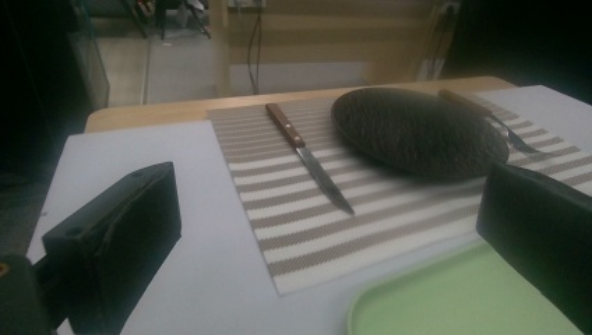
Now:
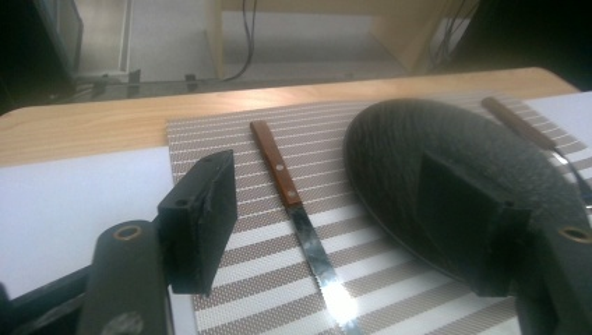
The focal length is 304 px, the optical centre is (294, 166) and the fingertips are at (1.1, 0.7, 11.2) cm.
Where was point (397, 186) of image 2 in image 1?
[369, 131]
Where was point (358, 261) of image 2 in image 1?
[345, 173]
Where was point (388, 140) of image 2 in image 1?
[364, 110]
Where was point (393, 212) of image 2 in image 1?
[367, 143]
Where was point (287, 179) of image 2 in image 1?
[293, 131]
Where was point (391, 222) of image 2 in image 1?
[366, 146]
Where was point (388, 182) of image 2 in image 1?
[363, 129]
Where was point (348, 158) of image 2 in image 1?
[335, 118]
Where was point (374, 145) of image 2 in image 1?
[353, 111]
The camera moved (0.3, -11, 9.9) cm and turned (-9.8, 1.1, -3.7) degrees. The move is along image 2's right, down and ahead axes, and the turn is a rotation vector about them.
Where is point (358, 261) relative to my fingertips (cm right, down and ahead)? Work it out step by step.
Same point in image 1: (345, 173)
Lens distortion: small
With the camera's turn undone = (345, 173) rotated by (9.8, -1.1, 3.7) degrees = (341, 124)
Parallax in y = 124 − 261 = -137 px
Pixels from centre = 124 − 166 = -42 px
Depth = (focal length × move down − pixels from centre × move ahead) ÷ parallax = (304 × (-11) − (-42) × 9.9) ÷ (-137) = (-3344 − (-415.8)) ÷ (-137) = -2928.2 ÷ (-137) = 21.4 cm
Right of the camera = (x − centre x) × depth ÷ focal length = (358 − 294) × 21.4 ÷ 304 = 4.5 cm
Down from the camera = (y − centre y) × depth ÷ focal length = (261 − 166) × 21.4 ÷ 304 = 6.7 cm
Offset = (right, down, depth) − fingertips = (4.5, 6.7, 21.4) − (1.1, 0.7, 11.2) = (3.4, 6.0, 10.2) cm
Would the fingertips close on that exact spot? no
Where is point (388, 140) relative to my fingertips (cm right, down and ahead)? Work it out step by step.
Same point in image 1: (364, 110)
Lens distortion: small
With the camera's turn undone = (364, 110) rotated by (9.8, -1.1, 3.7) degrees = (366, 59)
Parallax in y = 59 − 140 = -81 px
Pixels from centre = 59 − 166 = -107 px
Depth = (focal length × move down − pixels from centre × move ahead) ÷ parallax = (304 × (-11) − (-107) × 9.9) ÷ (-81) = (-3344 − (-1059.3)) ÷ (-81) = -2284.7 ÷ (-81) = 28.2 cm
Right of the camera = (x − centre x) × depth ÷ focal length = (388 − 294) × 28.2 ÷ 304 = 8.7 cm
Down from the camera = (y − centre y) × depth ÷ focal length = (140 − 166) × 28.2 ÷ 304 = -2.4 cm
Offset = (right, down, depth) − fingertips = (8.7, -2.4, 28.2) − (1.1, 0.7, 11.2) = (7.6, -3.1, 17.0) cm
Would the fingertips close on that exact spot? no
